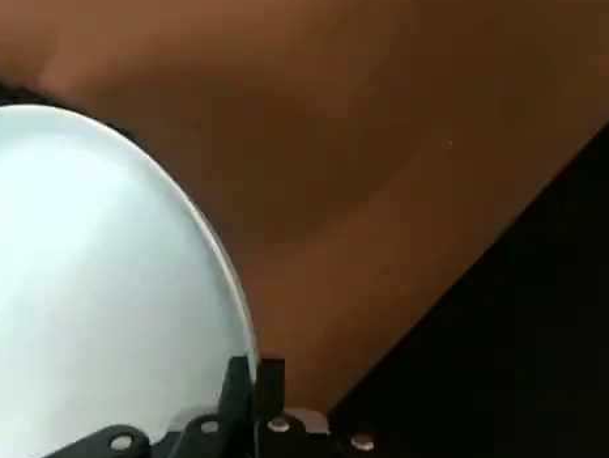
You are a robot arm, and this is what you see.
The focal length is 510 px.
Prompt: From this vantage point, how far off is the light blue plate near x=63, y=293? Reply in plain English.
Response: Around 0.181 m.

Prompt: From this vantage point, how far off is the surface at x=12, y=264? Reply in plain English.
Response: Around 0.184 m.

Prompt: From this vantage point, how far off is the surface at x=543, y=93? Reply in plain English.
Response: Around 0.412 m.

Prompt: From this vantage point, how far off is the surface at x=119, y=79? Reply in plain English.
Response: Around 0.256 m.

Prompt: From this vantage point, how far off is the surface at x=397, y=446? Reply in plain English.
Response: Around 0.554 m.

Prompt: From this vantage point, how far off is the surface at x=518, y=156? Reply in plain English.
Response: Around 0.454 m.

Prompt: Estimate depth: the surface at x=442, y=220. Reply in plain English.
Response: Roughly 0.468 m from the viewpoint.

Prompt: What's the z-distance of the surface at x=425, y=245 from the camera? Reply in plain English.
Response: 0.481 m from the camera.

